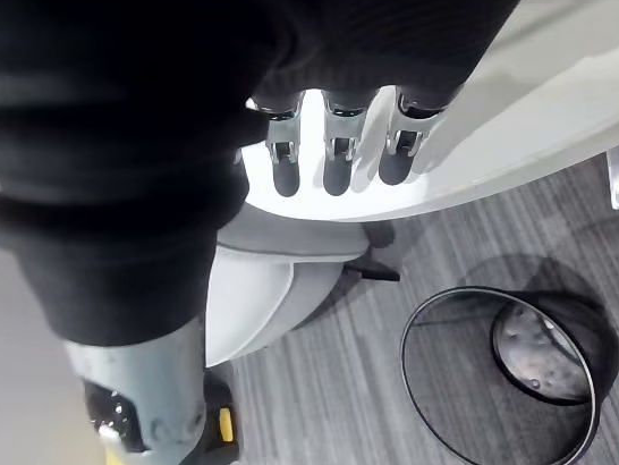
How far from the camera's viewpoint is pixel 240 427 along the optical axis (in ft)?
4.32

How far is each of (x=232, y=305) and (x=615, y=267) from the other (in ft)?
1.97

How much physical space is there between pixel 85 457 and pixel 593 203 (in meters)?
1.71

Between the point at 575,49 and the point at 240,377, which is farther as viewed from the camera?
the point at 240,377

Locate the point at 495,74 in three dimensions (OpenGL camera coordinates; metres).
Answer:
(0.050, 0.042, -0.097)

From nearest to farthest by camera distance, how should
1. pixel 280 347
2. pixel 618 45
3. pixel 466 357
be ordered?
pixel 618 45 → pixel 466 357 → pixel 280 347

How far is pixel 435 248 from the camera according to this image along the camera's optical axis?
28.75 inches

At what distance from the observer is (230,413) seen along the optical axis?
1321mm

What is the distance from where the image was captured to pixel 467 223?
2.243 feet

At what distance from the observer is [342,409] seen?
0.90 m

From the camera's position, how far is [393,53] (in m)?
0.06

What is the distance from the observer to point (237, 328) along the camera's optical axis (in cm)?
64.6

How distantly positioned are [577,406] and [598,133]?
0.61m

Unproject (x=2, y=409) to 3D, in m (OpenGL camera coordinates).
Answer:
(-1.114, -0.644, -1.148)

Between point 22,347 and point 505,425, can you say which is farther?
point 22,347

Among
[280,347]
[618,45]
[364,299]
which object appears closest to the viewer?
[618,45]

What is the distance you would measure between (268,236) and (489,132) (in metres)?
0.46

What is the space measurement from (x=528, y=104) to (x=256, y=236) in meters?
0.46

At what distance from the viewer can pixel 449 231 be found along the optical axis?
710mm

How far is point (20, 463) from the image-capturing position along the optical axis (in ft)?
3.64

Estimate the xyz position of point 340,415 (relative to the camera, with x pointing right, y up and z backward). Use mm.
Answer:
(84, -497, -911)

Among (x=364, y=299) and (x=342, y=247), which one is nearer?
(x=342, y=247)

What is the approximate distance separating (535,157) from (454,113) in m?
0.03
